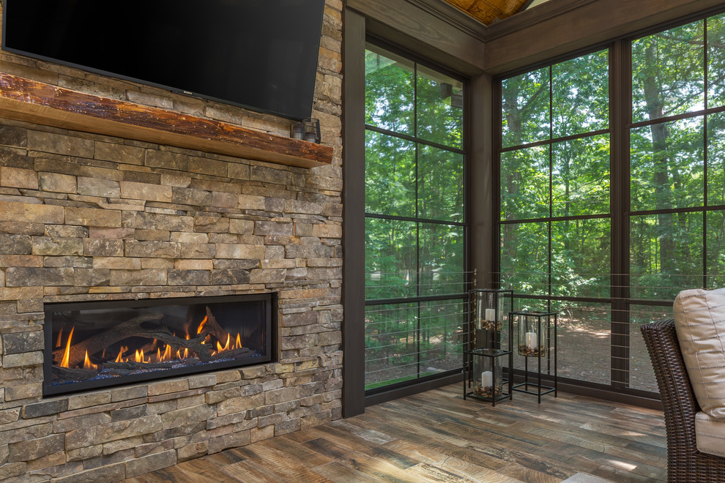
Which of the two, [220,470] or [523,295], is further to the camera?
[523,295]

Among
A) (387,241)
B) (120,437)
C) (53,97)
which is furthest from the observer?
(387,241)

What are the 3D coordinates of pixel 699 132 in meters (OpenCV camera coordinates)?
(2.13, -0.69, 3.12)

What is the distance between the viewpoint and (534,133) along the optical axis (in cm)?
390

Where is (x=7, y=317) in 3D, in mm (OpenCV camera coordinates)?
(-1388, 296, 1931)

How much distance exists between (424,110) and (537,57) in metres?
0.97

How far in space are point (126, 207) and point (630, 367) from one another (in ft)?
10.8

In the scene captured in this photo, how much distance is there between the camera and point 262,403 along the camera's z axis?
105 inches

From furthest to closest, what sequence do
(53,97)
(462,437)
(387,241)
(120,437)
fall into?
(387,241) > (462,437) > (120,437) > (53,97)

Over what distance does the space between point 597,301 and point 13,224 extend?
11.4 ft

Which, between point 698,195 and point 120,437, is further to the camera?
point 698,195

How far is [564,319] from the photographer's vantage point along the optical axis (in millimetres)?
3680

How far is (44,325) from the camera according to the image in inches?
80.7

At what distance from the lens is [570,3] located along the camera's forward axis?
11.6 ft

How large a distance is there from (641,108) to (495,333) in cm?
189

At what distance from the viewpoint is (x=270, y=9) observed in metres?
2.57

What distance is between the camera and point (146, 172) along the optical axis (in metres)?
2.29

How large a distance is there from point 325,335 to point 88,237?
1.41 metres

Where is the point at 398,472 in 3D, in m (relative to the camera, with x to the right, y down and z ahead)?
(0.16, 1.05, 2.24)

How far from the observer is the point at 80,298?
2105 millimetres

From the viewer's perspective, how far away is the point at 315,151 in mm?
2693

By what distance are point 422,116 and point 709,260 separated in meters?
2.12

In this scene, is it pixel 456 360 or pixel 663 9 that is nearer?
pixel 663 9
